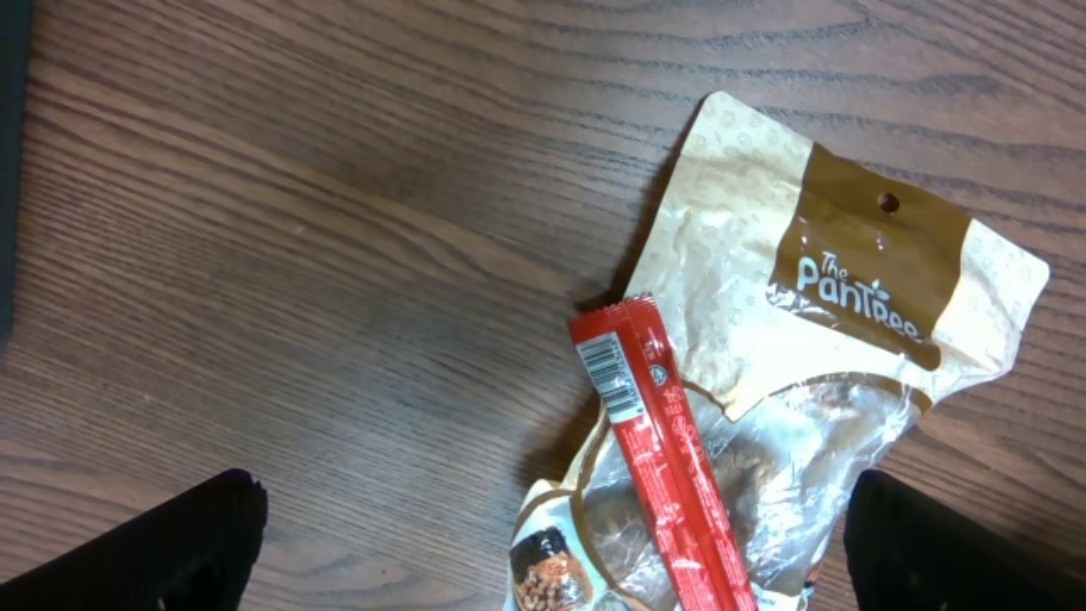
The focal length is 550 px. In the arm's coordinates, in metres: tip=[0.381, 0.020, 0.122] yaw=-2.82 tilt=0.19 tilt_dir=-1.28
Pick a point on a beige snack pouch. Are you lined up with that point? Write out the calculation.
Beige snack pouch: pixel (845, 297)
Going straight down, the gripper lands at: (540, 307)
Error right in the picture ≈ 0.107 m
Error up in the picture ≈ 0.011 m
Picture right, in the arm's axes = (cos(yaw), sin(yaw)) = (cos(-2.82), sin(-2.82)) = (-0.949, -0.316)
Picture up, in the arm's axes = (-sin(yaw), cos(yaw)) = (0.316, -0.949)
Move = error right * picture right + error up * picture up = 0.107 * (-0.949, -0.316) + 0.011 * (0.316, -0.949) = (-0.098, -0.044) m
New position = tip + move = (0.381, 0.020) + (-0.098, -0.044) = (0.283, -0.024) m
Length of the move = sqrt((-0.098)^2 + (-0.044)^2) = 0.107 m
Lined up (within 0.02 m)? 0.107 >= 0.02, so no
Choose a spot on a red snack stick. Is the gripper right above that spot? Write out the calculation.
Red snack stick: pixel (620, 336)
Going straight down, the gripper lands at: (540, 307)
Error right in the picture ≈ 0.029 m
Error up in the picture ≈ -0.005 m
Picture right, in the arm's axes = (cos(yaw), sin(yaw)) = (cos(-2.82), sin(-2.82)) = (-0.949, -0.316)
Picture up, in the arm's axes = (-sin(yaw), cos(yaw)) = (0.316, -0.949)
Move = error right * picture right + error up * picture up = 0.029 * (-0.949, -0.316) + (-0.005) * (0.316, -0.949) = (-0.029, -0.004) m
New position = tip + move = (0.381, 0.020) + (-0.029, -0.004) = (0.352, 0.016) m
Length of the move = sqrt((-0.029)^2 + (-0.004)^2) = 0.029 m
Lined up (within 0.02 m)? 0.029 >= 0.02, so no
